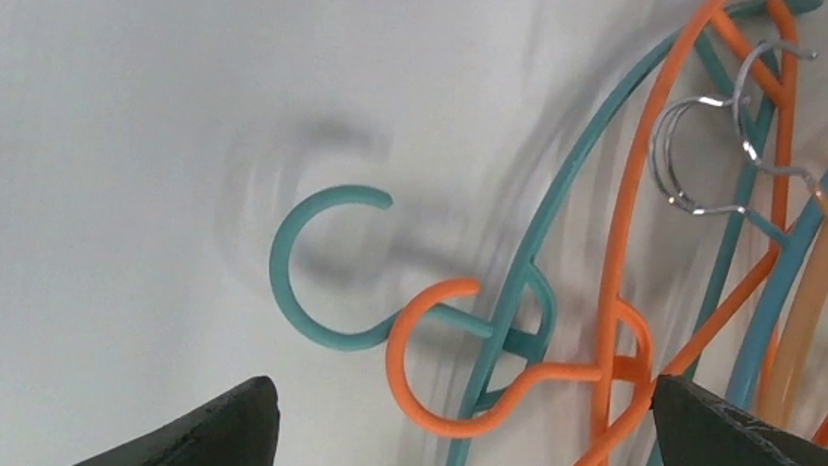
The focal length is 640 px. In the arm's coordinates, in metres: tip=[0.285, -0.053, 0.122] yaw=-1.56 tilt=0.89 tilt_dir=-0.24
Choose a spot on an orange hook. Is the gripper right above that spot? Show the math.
Orange hook: pixel (398, 362)
Going straight down, the gripper lands at: (397, 353)
Gap right in the image ≈ 0.001 m
Gap up in the image ≈ -0.003 m
Image right, in the arm's axes = (cos(yaw), sin(yaw)) = (cos(-1.56), sin(-1.56)) = (0.011, -1.000)
Image up, in the arm's axes = (-sin(yaw), cos(yaw)) = (1.000, 0.011)
Move = gap right × image right + gap up × image up = 0.001 × (0.011, -1.000) + (-0.003) × (1.000, 0.011) = (-0.003, -0.001) m
Goal = tip + move = (0.285, -0.053) + (-0.003, -0.001) = (0.282, -0.054) m
Distance to move = √((-0.003)² + (-0.001)²) = 0.003 m
Lined up (within 0.02 m)? 0.003 < 0.02, so yes
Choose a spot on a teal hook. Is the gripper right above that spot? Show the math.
Teal hook: pixel (281, 268)
Going straight down, the gripper lands at: (397, 353)
Gap right in the image ≈ -0.040 m
Gap up in the image ≈ 0.030 m
Image right, in the arm's axes = (cos(yaw), sin(yaw)) = (cos(-1.56), sin(-1.56)) = (0.011, -1.000)
Image up, in the arm's axes = (-sin(yaw), cos(yaw)) = (1.000, 0.011)
Move = gap right × image right + gap up × image up = -0.040 × (0.011, -1.000) + 0.030 × (1.000, 0.011) = (0.030, 0.040) m
Goal = tip + move = (0.285, -0.053) + (0.030, 0.040) = (0.315, -0.013) m
Distance to move = √(0.030² + 0.040²) = 0.050 m
Lined up (within 0.02 m)? 0.050 ≥ 0.02, so no
